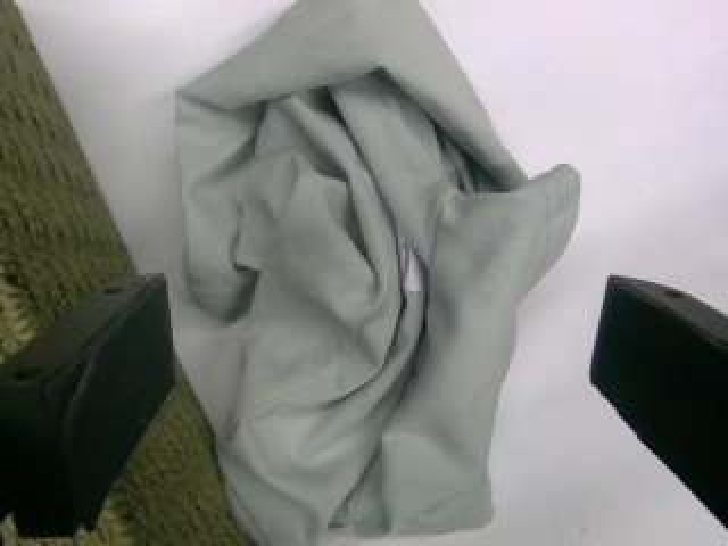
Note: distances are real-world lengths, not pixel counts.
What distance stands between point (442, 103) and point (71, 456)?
0.17 m

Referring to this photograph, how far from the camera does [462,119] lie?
0.637ft

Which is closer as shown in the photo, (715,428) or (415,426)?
(715,428)

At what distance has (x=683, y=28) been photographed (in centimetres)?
29.0

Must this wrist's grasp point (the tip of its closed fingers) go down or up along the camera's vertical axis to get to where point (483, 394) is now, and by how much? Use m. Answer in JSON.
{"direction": "down", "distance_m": 0.040}

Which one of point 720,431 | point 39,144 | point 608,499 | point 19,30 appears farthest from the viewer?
point 608,499

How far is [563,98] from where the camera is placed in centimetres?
28.3

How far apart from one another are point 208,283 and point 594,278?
20.9 centimetres

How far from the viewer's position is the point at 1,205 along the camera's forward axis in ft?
0.50

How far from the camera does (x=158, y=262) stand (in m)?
0.25

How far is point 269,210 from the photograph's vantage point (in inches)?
8.09

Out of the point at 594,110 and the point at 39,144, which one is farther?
the point at 594,110

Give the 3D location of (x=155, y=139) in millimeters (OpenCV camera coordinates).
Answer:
(-111, -71, 256)

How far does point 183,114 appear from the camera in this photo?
22.4cm

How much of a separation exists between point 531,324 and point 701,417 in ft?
0.69

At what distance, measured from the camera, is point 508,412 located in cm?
27.6

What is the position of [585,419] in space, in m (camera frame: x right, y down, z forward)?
(0.123, 0.082, 0.281)

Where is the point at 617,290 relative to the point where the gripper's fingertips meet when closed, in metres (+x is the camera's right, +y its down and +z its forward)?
(0.041, -0.005, -0.024)

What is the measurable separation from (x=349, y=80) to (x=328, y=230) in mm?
62

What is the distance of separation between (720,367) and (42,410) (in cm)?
8.7

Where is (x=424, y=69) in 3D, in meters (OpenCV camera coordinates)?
(0.022, -0.077, 0.187)

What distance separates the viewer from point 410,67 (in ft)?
0.60

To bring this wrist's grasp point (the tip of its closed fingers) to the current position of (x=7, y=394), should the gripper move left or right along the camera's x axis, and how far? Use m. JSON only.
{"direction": "left", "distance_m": 0.044}

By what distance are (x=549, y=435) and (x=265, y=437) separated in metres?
0.16

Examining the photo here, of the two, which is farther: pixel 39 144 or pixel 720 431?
pixel 39 144

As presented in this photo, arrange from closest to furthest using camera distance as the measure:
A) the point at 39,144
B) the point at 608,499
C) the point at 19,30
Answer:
the point at 39,144 < the point at 19,30 < the point at 608,499

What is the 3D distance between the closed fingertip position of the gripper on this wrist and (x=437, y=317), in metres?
0.08
